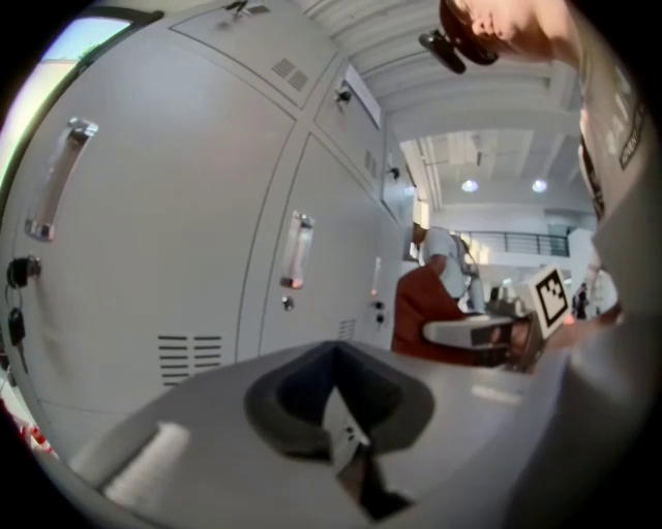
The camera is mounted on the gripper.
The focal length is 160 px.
Question: Depth-wise, which is further back, point (338, 304) or point (395, 219)?
Answer: point (395, 219)

Question: Depth of point (457, 214) from the viewer, in inches?
Answer: 195.1 in

Question: Compare point (340, 120) with point (398, 133): which one is closer to the camera?
Answer: point (340, 120)

Question: What is the distance between the camera and point (340, 242), in inches?
Answer: 11.8 in

Question: Depth reading at point (333, 321), in inches?
Answer: 11.8 in

Question: What's the straight distance from point (398, 133) over to point (338, 304), in inches?
Answer: 70.6 in

